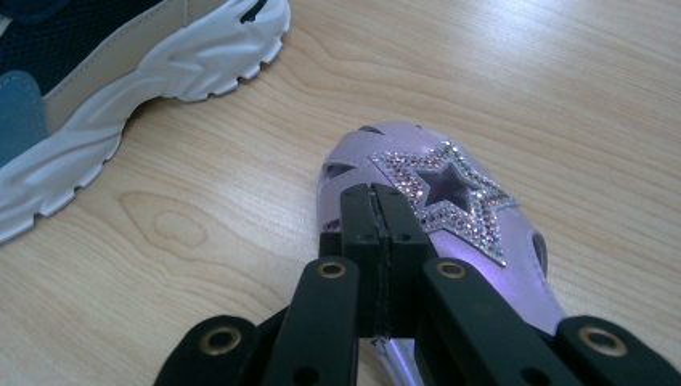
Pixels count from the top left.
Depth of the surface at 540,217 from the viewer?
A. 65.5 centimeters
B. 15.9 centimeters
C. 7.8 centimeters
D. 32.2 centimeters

B

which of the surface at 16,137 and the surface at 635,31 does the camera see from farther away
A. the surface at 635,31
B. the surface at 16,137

A

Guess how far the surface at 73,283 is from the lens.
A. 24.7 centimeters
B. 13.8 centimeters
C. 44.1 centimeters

B

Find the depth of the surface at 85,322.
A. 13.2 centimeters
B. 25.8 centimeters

A

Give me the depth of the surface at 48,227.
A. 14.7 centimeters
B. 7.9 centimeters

A

